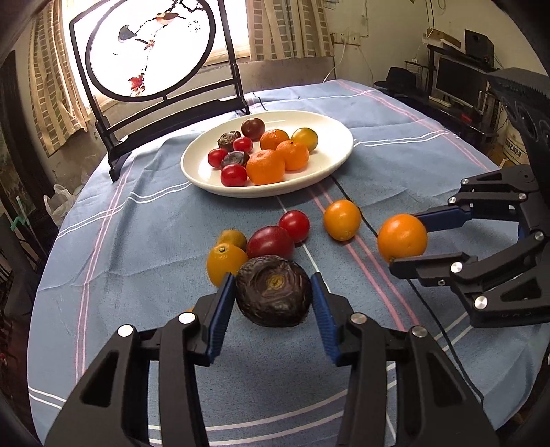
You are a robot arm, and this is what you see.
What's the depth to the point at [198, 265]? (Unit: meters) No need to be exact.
0.20
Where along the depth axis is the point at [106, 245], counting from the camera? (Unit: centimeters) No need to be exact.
23
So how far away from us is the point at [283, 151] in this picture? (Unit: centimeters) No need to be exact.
25
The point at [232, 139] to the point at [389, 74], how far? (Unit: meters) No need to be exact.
1.23
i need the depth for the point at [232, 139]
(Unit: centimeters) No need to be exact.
32
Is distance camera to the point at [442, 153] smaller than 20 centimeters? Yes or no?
no
